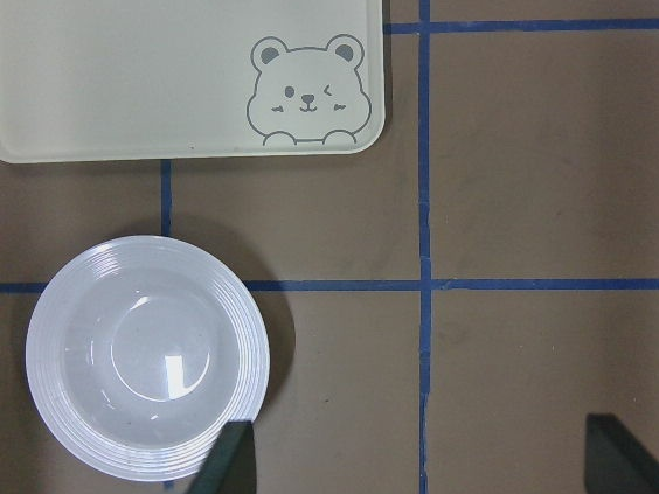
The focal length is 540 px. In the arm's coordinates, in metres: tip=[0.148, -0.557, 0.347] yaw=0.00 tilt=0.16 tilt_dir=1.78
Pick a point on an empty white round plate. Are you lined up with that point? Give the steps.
Empty white round plate: at (145, 371)
Spot straight below the gripper: (403, 310)
Offset right in the image ≈ -0.243 m
Offset up in the image ≈ -0.054 m
Image right, in the arm's axes = (cos(yaw), sin(yaw)) = (cos(0.00), sin(0.00)) = (1.000, 0.000)
Image up, in the arm's axes = (-sin(yaw), cos(yaw)) = (0.000, 1.000)
Move = offset right * image right + offset up * image up = -0.243 * (1.000, 0.000) + (-0.054) * (0.000, 1.000) = (-0.243, -0.054) m
Goal = tip + move = (0.148, -0.557) + (-0.243, -0.054) = (-0.095, -0.611) m
Distance to move = sqrt((-0.243)^2 + (-0.054)^2) = 0.249 m
Lined up (within 0.02 m)? 0.249 >= 0.02, so no
